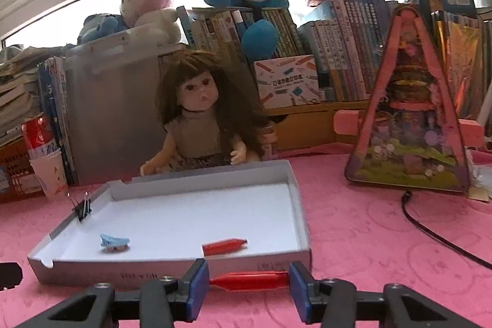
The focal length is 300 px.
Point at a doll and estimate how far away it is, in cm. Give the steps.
Pixel: (210, 121)
Edge pixels: (158, 109), (258, 132)
Span in the image = √((258 - 158)² + (132 - 109)²) = 103 px
True span ≈ 17.8 cm
Depth = focal length × true span / span in the image = 300 × 17.8 / 103 = 51.8 cm
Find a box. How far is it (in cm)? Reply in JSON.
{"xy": [287, 81], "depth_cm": 52.9}
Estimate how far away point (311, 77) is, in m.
0.53
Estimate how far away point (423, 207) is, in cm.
32.0
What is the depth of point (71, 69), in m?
0.52
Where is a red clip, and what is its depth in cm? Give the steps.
Pixel: (234, 244)
Edge pixels: (203, 251), (247, 242)
Span in the image = √((247 - 203)² + (251 - 242)²) = 45 px
True span ≈ 4.6 cm
Depth = focal length × true span / span in the image = 300 × 4.6 / 45 = 30.7 cm
